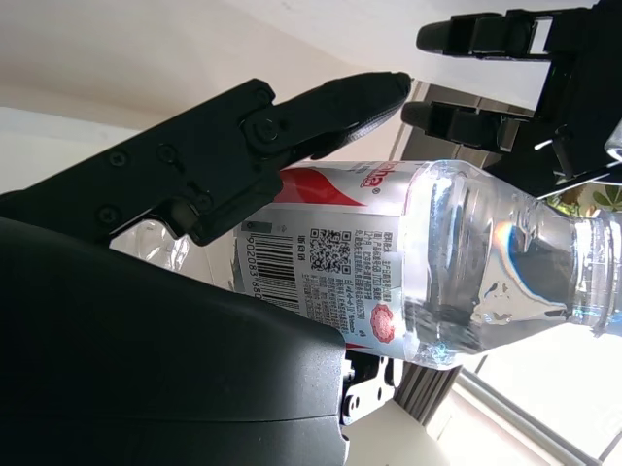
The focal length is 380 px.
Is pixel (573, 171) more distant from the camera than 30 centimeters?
nope
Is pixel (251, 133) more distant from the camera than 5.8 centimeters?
yep
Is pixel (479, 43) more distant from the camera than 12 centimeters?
yep
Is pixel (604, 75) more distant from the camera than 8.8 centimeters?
yep
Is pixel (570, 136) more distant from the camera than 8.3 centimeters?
yep
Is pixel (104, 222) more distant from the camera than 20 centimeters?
nope
